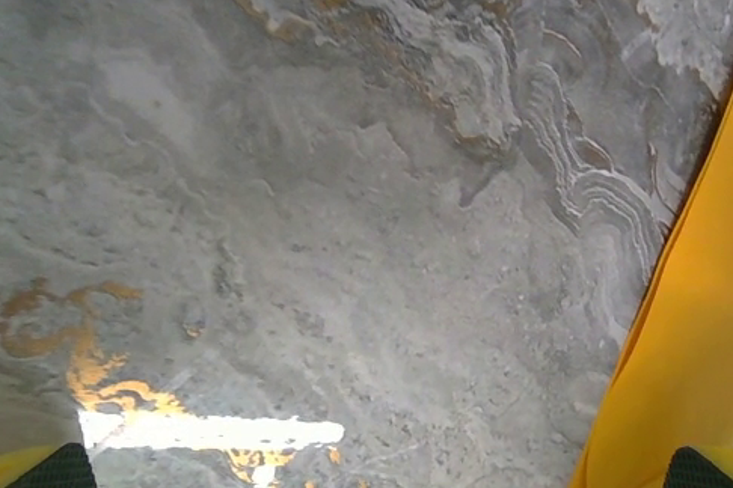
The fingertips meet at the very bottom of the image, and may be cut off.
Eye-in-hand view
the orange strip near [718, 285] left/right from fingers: right by 0.116 m
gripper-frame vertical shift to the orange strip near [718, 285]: down by 0.023 m
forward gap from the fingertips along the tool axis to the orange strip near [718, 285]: 0.108 m
